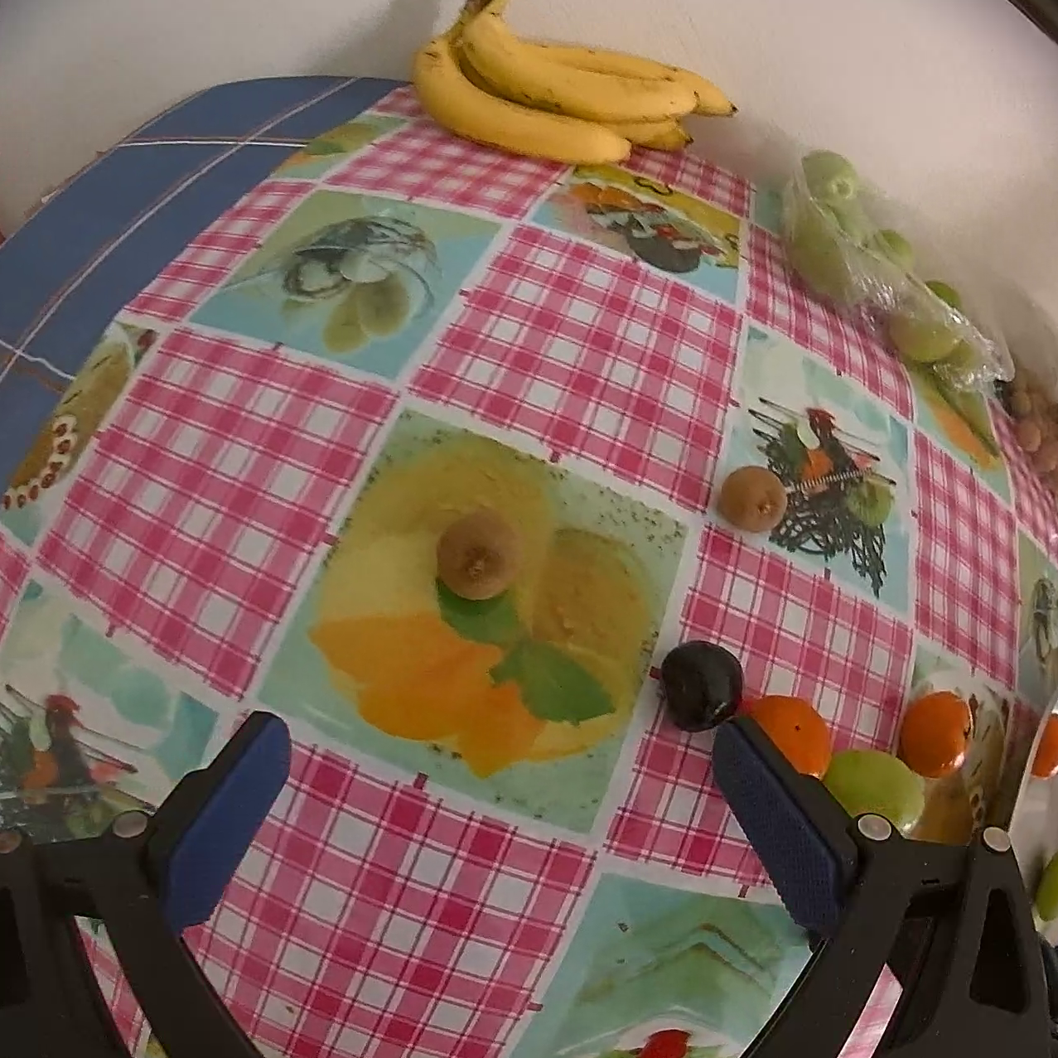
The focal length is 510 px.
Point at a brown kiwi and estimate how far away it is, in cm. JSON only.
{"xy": [479, 556], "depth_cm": 14.3}
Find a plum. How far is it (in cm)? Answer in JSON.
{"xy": [701, 697], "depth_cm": 13.9}
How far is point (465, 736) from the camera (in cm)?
14.9
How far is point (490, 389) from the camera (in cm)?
18.5
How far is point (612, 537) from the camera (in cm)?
17.2
